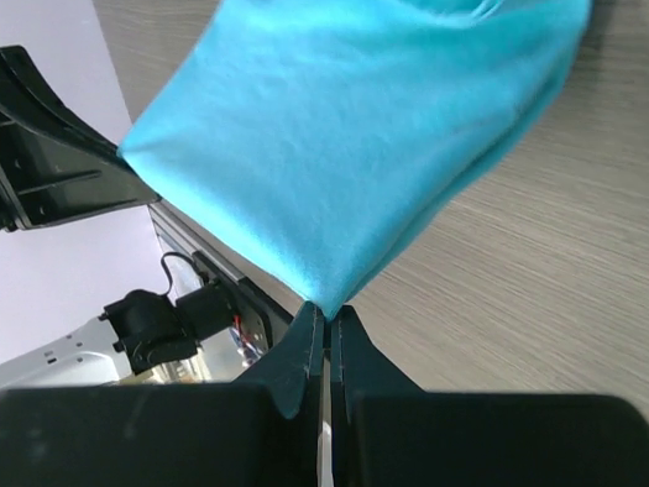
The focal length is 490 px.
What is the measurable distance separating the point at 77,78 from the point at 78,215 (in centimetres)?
50.6

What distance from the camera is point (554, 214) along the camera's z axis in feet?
0.652

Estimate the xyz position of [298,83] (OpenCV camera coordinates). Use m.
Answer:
(-0.010, -0.061, 0.187)

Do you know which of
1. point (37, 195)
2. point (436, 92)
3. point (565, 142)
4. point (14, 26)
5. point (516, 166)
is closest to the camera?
point (436, 92)

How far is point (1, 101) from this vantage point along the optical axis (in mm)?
269

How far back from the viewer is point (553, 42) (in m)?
0.156

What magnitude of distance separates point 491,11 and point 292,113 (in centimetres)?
7.7

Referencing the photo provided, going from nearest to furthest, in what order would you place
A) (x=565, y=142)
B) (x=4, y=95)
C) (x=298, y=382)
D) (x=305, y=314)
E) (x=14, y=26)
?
(x=298, y=382)
(x=305, y=314)
(x=565, y=142)
(x=4, y=95)
(x=14, y=26)

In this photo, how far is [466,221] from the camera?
9.54 inches

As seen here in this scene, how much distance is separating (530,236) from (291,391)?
0.169 m

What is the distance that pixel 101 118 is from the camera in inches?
29.28

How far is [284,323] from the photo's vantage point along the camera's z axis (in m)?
0.506

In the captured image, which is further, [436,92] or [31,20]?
[31,20]

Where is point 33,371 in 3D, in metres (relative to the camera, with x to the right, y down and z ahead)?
(-0.296, 0.131, 0.496)

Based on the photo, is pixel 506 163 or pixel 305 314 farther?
pixel 506 163

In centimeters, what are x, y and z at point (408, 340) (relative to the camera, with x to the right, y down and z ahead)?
(5.8, 6.7, 33.1)

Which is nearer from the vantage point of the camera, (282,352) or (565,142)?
(282,352)

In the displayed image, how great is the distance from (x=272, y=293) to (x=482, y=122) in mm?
394

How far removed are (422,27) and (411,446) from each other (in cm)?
17.1

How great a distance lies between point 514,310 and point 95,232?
0.750m

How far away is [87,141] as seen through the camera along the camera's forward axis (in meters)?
0.289

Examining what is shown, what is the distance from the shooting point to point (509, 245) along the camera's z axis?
225 millimetres

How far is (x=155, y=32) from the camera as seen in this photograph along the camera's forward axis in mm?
495
